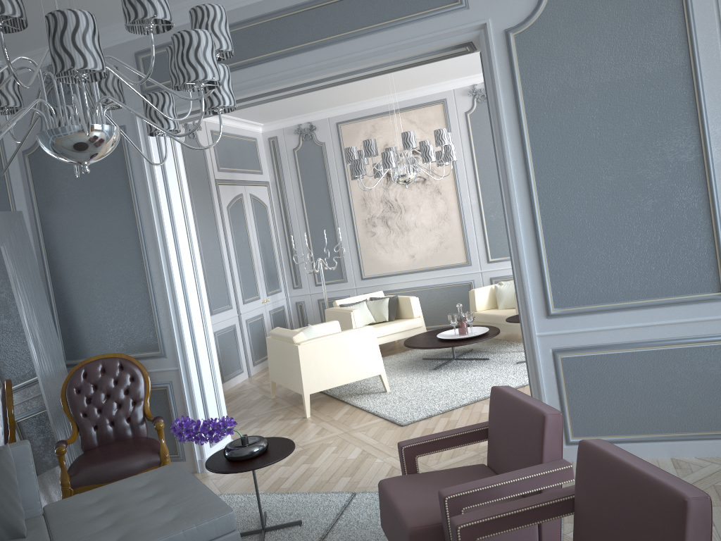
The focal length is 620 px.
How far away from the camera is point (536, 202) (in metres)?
3.09

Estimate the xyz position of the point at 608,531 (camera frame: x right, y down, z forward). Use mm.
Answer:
(653, 715, 1642)

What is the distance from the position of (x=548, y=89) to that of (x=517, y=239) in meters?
0.75

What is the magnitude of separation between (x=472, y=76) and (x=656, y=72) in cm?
388

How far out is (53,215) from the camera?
4040mm

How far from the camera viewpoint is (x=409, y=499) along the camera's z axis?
2.20 metres

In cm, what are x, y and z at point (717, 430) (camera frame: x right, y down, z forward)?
(168, 81, 294)

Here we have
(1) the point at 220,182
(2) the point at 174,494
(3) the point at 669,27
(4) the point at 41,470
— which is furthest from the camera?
(1) the point at 220,182

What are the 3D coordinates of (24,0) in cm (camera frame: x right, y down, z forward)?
(-170, -131, 316)

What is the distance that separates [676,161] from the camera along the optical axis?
2.88 meters

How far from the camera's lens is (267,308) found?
705cm

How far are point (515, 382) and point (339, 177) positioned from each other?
3481 mm

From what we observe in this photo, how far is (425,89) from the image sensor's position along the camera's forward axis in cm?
682

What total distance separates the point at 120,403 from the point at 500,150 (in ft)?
8.58

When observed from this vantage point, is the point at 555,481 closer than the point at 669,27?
Yes

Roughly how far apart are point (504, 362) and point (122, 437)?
311cm

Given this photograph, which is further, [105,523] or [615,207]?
[615,207]

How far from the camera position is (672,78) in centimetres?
286

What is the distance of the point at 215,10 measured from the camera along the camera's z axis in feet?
6.09

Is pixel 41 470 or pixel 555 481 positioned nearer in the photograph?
pixel 555 481

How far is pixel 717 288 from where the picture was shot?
114 inches

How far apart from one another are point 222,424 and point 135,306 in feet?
4.59

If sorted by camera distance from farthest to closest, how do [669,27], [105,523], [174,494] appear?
[669,27] > [174,494] > [105,523]
